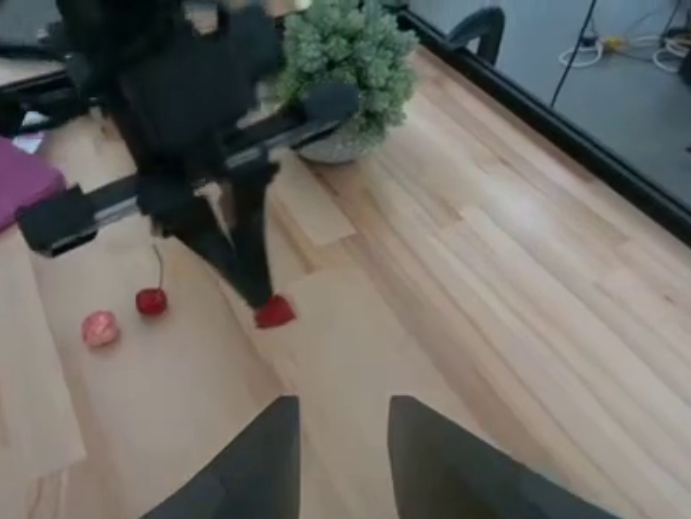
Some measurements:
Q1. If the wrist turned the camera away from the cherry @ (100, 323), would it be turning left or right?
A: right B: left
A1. A

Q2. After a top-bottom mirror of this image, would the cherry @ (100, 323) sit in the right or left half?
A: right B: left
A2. B

